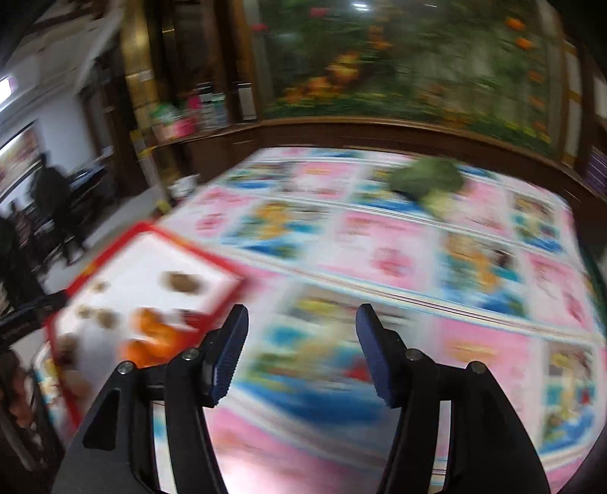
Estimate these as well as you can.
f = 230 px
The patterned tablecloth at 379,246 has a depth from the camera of 26.4 cm.
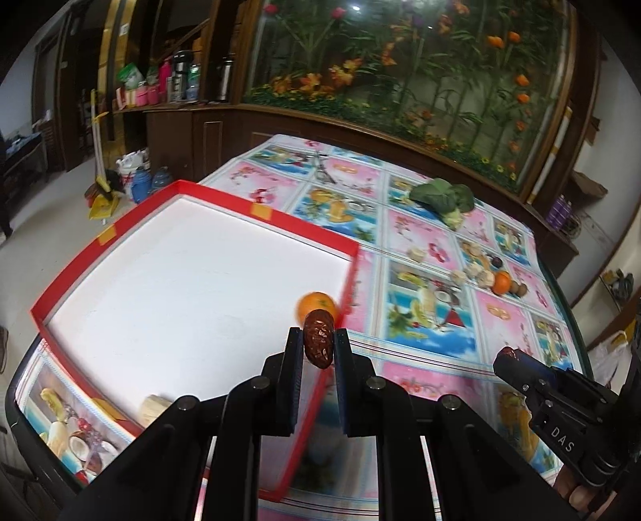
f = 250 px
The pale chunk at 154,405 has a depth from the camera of 11.1 cm.
